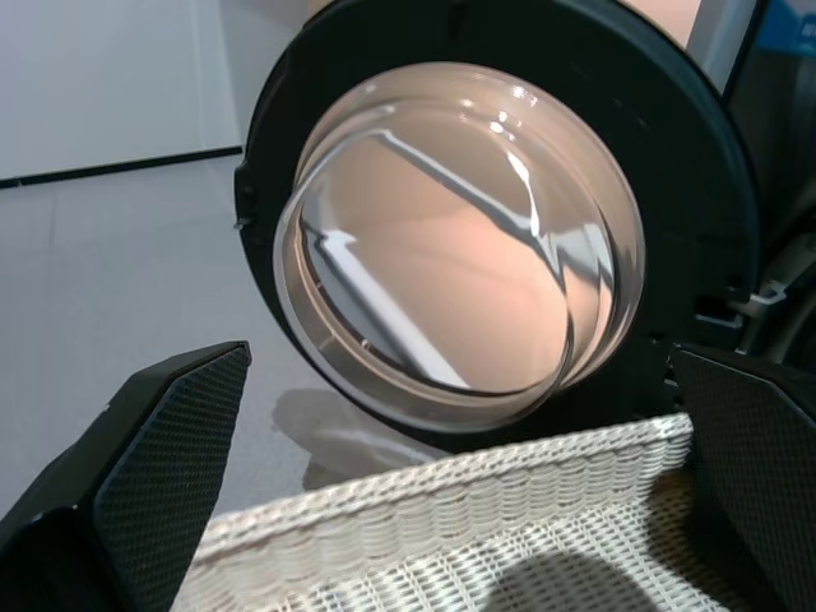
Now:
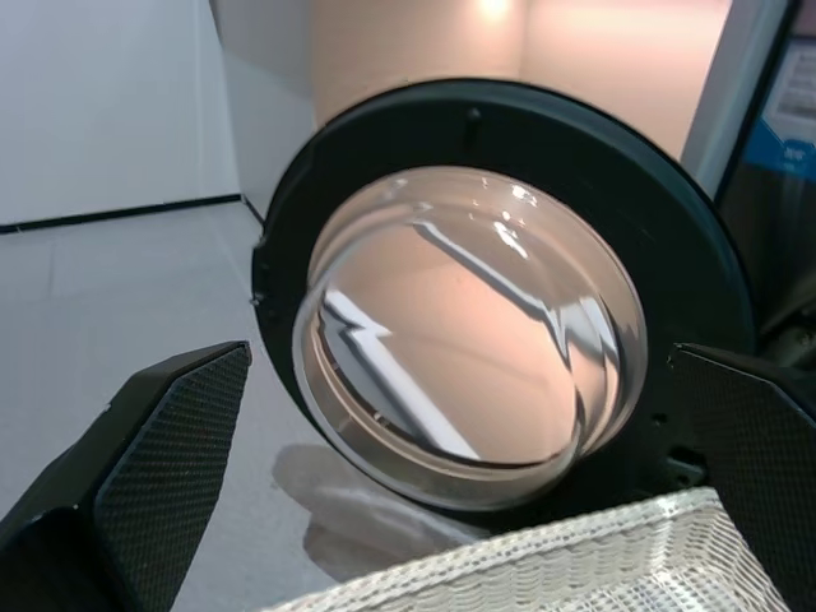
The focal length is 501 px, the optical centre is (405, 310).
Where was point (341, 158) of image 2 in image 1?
[320, 61]
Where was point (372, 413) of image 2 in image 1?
[358, 338]
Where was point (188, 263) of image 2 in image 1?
[189, 215]
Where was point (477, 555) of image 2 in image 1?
[460, 467]
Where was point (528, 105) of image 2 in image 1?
out of view
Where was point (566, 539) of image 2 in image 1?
[554, 455]
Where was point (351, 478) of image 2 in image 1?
[351, 421]
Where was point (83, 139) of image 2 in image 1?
[79, 89]
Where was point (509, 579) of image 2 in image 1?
[494, 493]
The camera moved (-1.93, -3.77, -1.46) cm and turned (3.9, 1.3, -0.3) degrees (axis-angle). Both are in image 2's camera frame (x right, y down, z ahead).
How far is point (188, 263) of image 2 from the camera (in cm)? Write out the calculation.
In image 1: (189, 215)
Lens distortion: small
Without the rotation = (189, 215) rotated by (-3.9, -1.3, 0.3) degrees = (178, 248)
Shift in y = 248 − 263 = -15 px
Pixels from centre = 248 − 310 = -62 px
Depth = (focal length × move down − pixels from centre × move ahead) / shift = (501 × (-3.77) − (-62) × (-1.46)) / (-15) = (-1888.77 − 90.52) / (-15) = -1979.29 / (-15) = 132.0 cm
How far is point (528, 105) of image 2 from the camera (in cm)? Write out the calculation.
In image 1: out of view, so can't triangulate
Depth by eye ≈ 30.9 cm
